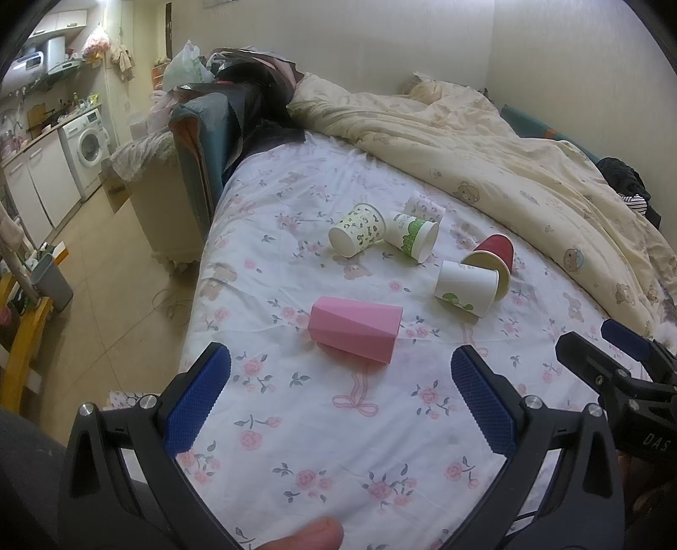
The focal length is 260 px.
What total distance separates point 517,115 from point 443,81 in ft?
1.72

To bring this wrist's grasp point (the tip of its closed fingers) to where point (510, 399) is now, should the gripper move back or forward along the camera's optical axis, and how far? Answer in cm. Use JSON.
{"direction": "back", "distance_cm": 6.5}

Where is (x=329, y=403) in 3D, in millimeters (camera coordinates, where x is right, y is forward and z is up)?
(-11, 245, -136)

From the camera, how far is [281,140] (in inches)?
29.25

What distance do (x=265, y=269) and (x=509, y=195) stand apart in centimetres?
51.8

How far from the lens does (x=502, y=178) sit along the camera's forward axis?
1.706 feet

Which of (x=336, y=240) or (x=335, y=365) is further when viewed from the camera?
(x=336, y=240)

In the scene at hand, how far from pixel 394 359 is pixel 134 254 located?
1.35 metres

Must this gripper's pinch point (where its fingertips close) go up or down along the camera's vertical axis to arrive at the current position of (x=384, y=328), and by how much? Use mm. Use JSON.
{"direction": "down", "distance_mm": 21}

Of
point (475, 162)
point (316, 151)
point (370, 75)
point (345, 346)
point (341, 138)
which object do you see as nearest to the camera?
point (345, 346)

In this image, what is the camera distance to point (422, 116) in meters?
0.93

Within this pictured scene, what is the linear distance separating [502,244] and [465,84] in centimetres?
158.7

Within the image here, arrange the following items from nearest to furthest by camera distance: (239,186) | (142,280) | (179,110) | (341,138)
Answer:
1. (179,110)
2. (239,186)
3. (341,138)
4. (142,280)

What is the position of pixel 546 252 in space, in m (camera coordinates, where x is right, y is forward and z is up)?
(0.439, 0.425, 0.041)

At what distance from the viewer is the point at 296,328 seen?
12.16 inches

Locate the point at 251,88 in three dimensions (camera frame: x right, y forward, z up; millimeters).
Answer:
(-315, 725, 656)

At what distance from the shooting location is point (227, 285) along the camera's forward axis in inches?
12.82

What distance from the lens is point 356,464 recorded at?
0.20 meters

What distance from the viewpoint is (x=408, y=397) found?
0.846 feet

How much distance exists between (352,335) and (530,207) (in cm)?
48.4

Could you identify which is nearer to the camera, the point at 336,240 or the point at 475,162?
the point at 336,240

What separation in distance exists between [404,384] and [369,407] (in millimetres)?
50

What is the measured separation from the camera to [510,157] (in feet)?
2.23

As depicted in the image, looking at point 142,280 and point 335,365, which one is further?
point 142,280

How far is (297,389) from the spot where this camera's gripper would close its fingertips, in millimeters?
157

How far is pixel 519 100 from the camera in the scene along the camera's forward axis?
3.471 feet

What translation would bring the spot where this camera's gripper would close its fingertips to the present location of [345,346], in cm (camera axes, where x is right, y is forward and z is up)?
(0.6, 14.1, -4.5)
